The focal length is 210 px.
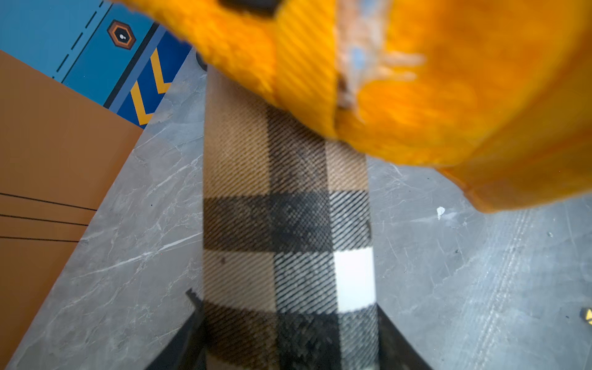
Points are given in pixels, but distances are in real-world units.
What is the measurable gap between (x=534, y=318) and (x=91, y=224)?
69.8 cm

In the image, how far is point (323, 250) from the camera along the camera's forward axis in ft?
0.22

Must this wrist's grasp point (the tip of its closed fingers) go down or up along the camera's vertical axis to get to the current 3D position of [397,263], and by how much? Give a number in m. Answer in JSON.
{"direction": "down", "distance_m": 0.035}

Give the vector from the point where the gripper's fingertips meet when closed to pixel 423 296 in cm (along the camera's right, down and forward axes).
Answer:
(13.7, 6.0, 11.7)

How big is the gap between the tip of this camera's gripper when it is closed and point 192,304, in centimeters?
28.0

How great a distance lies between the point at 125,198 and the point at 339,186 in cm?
51.4

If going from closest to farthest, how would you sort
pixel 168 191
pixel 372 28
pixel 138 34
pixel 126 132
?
pixel 372 28 < pixel 168 191 < pixel 138 34 < pixel 126 132

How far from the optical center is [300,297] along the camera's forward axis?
0.217 feet

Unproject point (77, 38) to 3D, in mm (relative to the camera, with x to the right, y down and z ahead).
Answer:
(-376, -237, 365)

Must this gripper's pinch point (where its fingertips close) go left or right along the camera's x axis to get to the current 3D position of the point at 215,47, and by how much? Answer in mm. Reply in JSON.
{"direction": "left", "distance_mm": 19}

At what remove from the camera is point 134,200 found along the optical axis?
0.42 m

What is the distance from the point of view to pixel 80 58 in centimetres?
37.5

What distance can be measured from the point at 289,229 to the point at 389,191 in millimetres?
222

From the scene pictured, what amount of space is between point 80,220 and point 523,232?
2.384 feet

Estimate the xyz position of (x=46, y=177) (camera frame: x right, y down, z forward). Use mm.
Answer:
(-458, -7, 389)

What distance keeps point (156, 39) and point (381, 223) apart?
1.871 ft

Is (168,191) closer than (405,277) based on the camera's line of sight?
No

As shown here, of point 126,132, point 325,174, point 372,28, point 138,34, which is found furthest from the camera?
point 126,132

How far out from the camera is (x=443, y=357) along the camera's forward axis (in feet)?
0.64

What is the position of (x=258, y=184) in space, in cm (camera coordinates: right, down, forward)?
(-1.1, 0.1, 7.0)

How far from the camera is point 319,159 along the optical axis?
2.69 inches

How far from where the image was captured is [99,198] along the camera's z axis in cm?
46.7

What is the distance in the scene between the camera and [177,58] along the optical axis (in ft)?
1.65

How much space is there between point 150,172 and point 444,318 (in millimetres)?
512

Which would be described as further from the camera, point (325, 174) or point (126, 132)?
point (126, 132)

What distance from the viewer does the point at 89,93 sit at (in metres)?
0.40

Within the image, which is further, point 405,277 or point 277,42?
point 405,277
